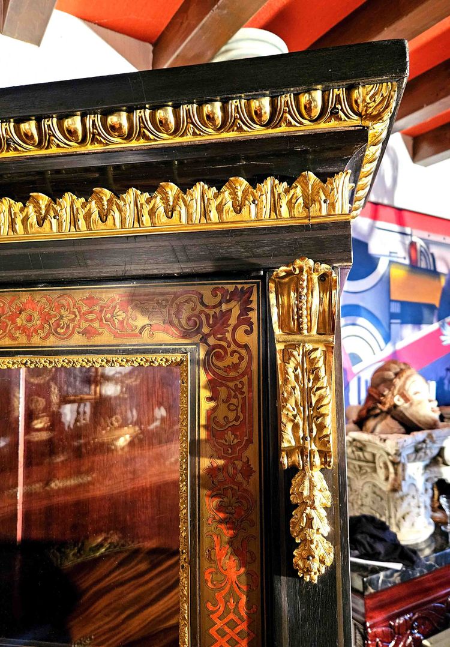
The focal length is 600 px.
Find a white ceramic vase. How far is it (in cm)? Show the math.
Position in the image: (251, 45)
Edge pixels: (212, 59), (282, 40)
Size in the image = √((282 − 212)² + (59 − 40)²) = 73 px
Actual size ≈ 20.0 cm
Distance from the camera = focal length × actual size / size in the image = 600 × 20.0 / 73 = 164.4 cm
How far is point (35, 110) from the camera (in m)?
1.191
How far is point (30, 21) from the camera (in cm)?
205.7
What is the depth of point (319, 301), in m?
1.219
